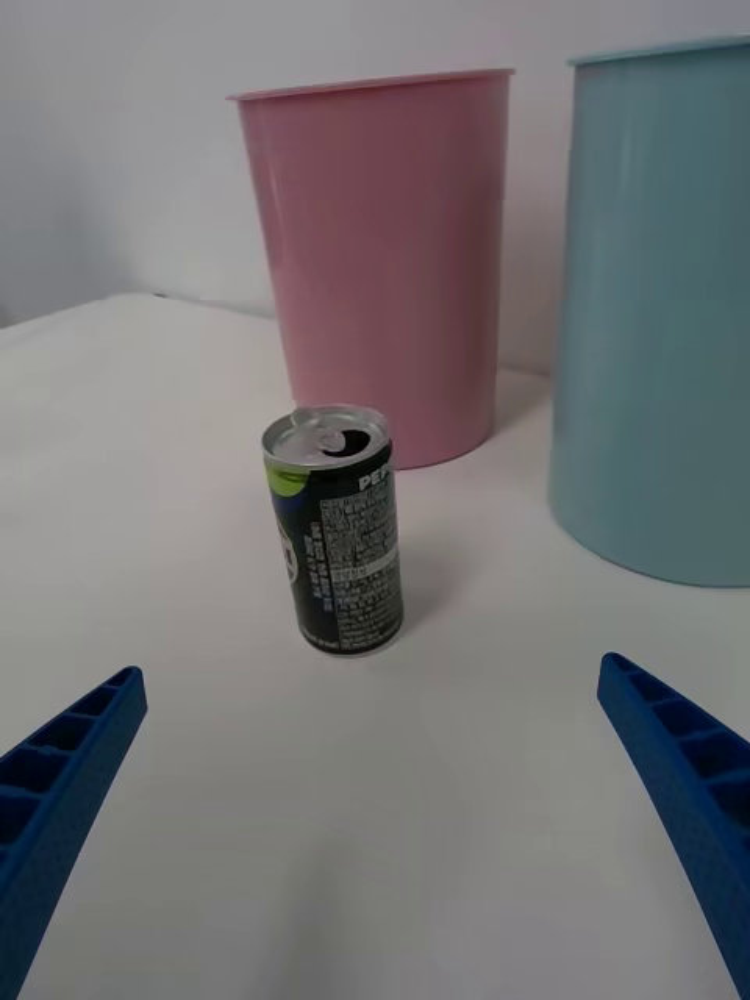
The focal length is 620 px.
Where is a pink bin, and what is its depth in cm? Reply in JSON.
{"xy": [385, 258], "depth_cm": 34.1}
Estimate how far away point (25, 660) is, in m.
0.300
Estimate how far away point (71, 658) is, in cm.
29.8
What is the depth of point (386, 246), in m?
0.337
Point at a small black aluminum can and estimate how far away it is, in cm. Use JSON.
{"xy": [336, 533], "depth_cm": 24.3}
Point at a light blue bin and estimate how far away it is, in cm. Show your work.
Position in the image: (664, 313)
Opposite edges: (649, 50), (649, 575)
Apparent span = 575 - 50 = 525 px
Physical span ≈ 21.9 cm
Distance = focal length * physical span / apparent span = 620 * 21.9 / 525 = 25.9 cm
